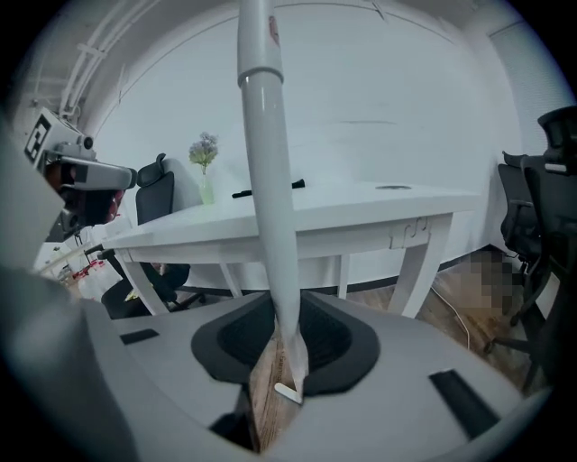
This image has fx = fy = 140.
Q1. From where the camera sits, does the handle seen at x=299, y=184 lie nearer than point x=283, y=315?
A1. No.

Q2. How much distance separates the camera from point x=231, y=220? Tell me briefly.
A2. Its depth is about 13.8 centimetres.

Q3. Say the depth of point x=300, y=176. Tell me briefly.
A3. 67.6 centimetres, roughly.

Q4. Check whether the distance from the camera to point x=394, y=151 is below 100 centimetres.
A4. Yes.

Q5. Estimate the distance from the camera to point x=388, y=161. Tell me briefly.
A5. I'd estimate 60.2 centimetres.

